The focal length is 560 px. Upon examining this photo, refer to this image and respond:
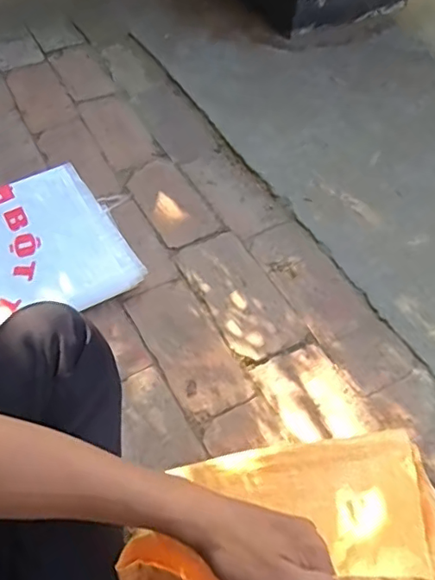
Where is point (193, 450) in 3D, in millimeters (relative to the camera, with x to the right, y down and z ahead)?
(-30, 184, 679)

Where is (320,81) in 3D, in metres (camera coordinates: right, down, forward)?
(0.205, -0.418, 1.095)

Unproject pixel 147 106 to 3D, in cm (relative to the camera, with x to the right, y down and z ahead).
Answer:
(-13.7, -35.7, 104.4)

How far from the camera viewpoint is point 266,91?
1080 millimetres

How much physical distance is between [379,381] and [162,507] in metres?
0.410

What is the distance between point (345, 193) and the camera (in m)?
0.926

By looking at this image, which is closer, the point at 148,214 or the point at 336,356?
the point at 336,356

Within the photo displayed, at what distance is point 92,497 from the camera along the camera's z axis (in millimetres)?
415

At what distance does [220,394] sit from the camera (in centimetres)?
72.0

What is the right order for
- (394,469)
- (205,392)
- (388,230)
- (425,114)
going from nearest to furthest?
1. (394,469)
2. (205,392)
3. (388,230)
4. (425,114)

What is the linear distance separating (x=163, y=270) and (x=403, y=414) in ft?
1.195

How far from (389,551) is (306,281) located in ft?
1.329

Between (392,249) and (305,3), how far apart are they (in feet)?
1.972

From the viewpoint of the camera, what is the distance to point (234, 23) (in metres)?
1.224

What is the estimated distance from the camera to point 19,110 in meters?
1.009

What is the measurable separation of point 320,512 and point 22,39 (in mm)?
1049

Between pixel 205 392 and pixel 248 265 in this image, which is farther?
pixel 248 265

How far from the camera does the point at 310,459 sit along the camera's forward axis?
605mm

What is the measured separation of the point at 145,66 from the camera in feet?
3.626

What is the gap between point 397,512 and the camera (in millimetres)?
518

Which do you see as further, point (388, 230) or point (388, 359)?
point (388, 230)

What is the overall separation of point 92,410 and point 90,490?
0.110 m

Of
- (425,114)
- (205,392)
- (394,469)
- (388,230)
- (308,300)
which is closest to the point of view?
(394,469)
